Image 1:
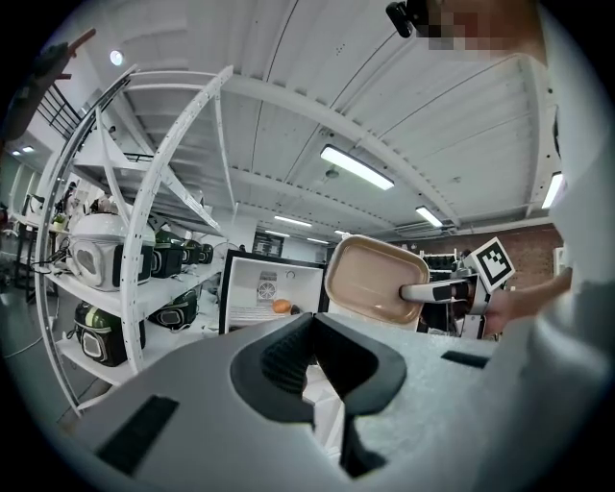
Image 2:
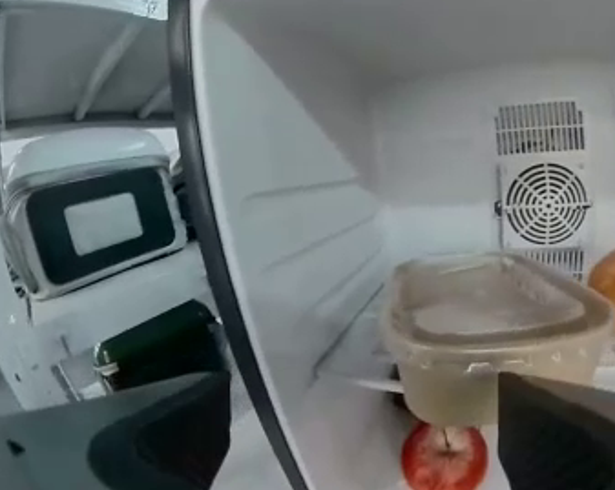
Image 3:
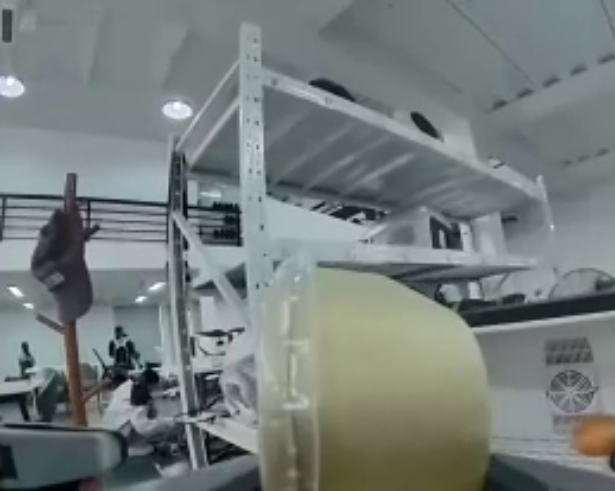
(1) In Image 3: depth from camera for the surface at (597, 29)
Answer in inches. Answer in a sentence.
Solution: Relative to the camera, the surface at (597, 29) sits at a depth of 67.0 in.
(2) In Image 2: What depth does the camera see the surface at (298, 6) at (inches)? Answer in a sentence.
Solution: The distance from the camera to the surface at (298, 6) is 5.2 in.
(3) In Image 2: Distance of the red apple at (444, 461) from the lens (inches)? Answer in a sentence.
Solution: From where the picture was taken, the red apple at (444, 461) is about 6.8 in away.
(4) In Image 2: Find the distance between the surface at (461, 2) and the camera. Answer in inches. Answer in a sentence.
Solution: The surface at (461, 2) has a depth from the camera of 4.9 in.
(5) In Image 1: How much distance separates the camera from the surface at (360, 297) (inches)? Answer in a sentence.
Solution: From where the picture was taken, the surface at (360, 297) is about 8.3 in away.
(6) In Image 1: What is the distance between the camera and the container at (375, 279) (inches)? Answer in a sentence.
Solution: Relative to the camera, the container at (375, 279) sits at a depth of 8.5 in.
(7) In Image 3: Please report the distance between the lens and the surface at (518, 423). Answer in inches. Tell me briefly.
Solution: The camera depth at the surface at (518, 423) is 22.5 in.
